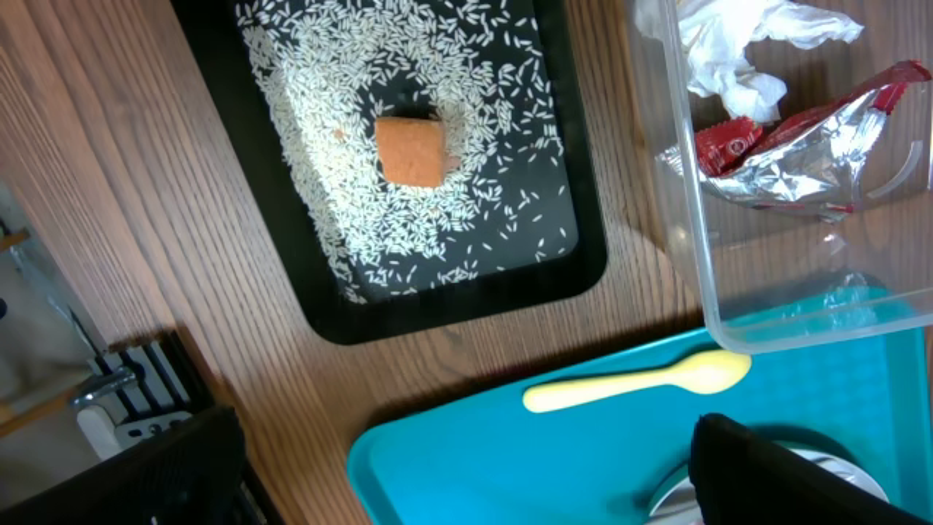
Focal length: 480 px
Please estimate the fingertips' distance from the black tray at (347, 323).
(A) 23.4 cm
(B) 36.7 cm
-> (A) 23.4 cm
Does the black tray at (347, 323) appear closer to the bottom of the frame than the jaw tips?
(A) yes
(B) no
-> (B) no
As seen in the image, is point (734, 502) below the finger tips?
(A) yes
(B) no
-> (A) yes
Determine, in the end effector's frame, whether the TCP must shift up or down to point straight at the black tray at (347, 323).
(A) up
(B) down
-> (B) down
